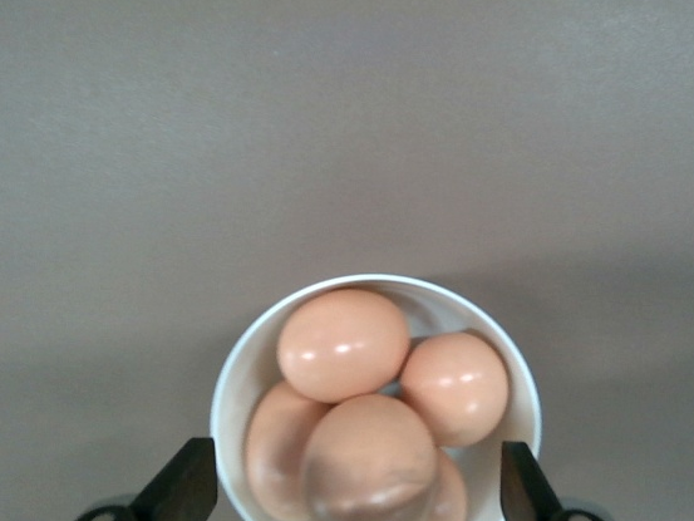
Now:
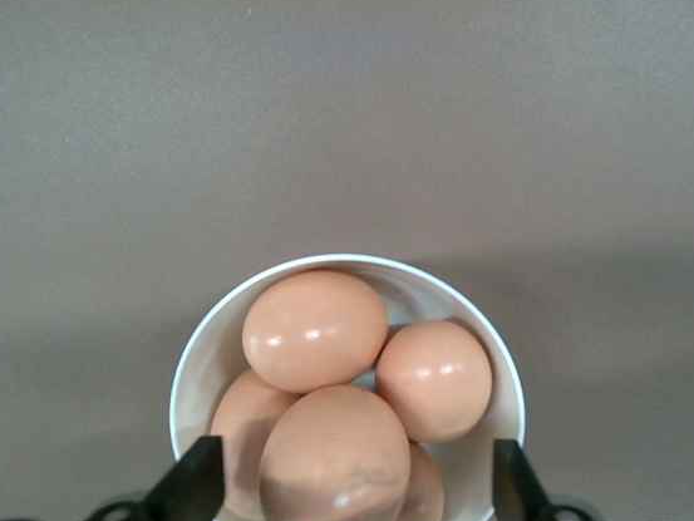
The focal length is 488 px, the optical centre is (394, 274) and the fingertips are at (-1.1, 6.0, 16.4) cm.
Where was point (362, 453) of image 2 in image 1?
[395, 455]
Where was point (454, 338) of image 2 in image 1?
[472, 348]
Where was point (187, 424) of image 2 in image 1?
[226, 434]
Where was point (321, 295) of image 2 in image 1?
[349, 312]
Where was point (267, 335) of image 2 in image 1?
[302, 350]
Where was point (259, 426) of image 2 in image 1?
[295, 434]
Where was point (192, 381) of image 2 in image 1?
[230, 394]
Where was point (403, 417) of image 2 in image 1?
[428, 422]
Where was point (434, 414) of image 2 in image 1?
[457, 419]
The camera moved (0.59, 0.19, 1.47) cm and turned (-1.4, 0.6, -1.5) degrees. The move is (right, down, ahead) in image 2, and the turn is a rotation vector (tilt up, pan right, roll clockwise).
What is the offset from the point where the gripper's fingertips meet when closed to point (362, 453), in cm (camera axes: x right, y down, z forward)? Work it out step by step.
Same point in image 1: (395, 455)
Lens distortion: small
Without the rotation = (395, 455) rotated by (1.4, -0.6, 1.5) degrees = (385, 441)
Disparity in x = 385 - 362 = 23 px
Pixels from centre = 385 - 394 = -9 px
Depth = (focal length × move right - pixels from centre × move ahead) / disparity = (488 × 0.59 - (-9) × 1.47) / 23 = (287.92 - (-13.23)) / 23 = 301.15 / 23 = 13.1 cm
Right of the camera = (x - centre x) × depth / focal length = (362 - 394) × 13.1 / 488 = -0.9 cm
Down from the camera = (y - centre y) × depth / focal length = (453 - 274) × 13.1 / 488 = 4.8 cm
From the fingertips = (right, down, depth) - fingertips = (-0.9, 4.8, 13.1) - (-1.1, 6.0, 16.4) = (0.2, -1.2, -3.3) cm
Between the fingers? maybe
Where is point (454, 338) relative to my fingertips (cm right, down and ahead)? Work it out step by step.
Same point in image 1: (472, 348)
Lens distortion: small
Without the rotation = (472, 348) rotated by (1.4, -0.6, 1.5) degrees = (465, 338)
Disparity in x = 465 - 454 = 11 px
Pixels from centre = 465 - 394 = 71 px
Depth = (focal length × move right - pixels from centre × move ahead) / disparity = (488 × 0.59 - 71 × 1.47) / 11 = (287.92 - 104.37) / 11 = 183.55 / 11 = 16.7 cm
Right of the camera = (x - centre x) × depth / focal length = (454 - 394) × 16.7 / 488 = 2.1 cm
Down from the camera = (y - centre y) × depth / focal length = (338 - 274) × 16.7 / 488 = 2.2 cm
From the fingertips = (right, down, depth) - fingertips = (2.1, 2.2, 16.7) - (-1.1, 6.0, 16.4) = (3.2, -3.8, 0.3) cm
Between the fingers? no
